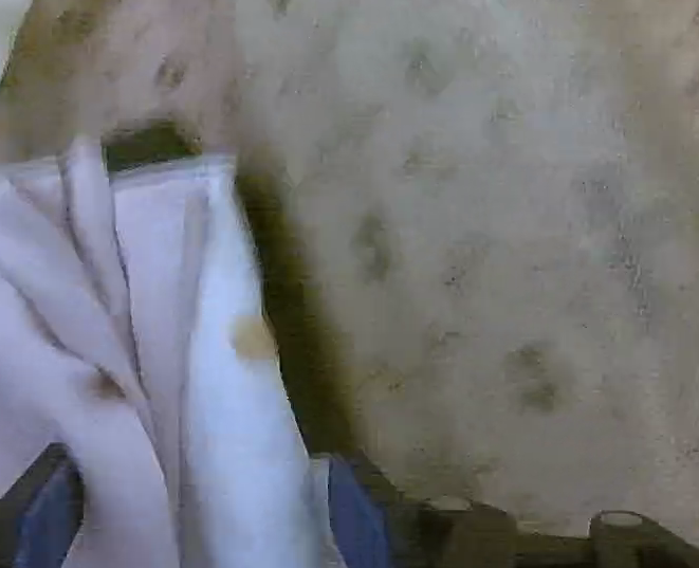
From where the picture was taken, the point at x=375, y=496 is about 4.3 inches away.
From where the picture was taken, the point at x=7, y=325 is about 5.1 inches away.
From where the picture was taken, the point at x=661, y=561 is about 3.4 inches away.
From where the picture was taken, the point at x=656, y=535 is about 3.6 inches away.
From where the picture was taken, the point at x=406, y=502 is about 4.2 inches away.
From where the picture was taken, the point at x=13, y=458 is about 4.9 inches away.
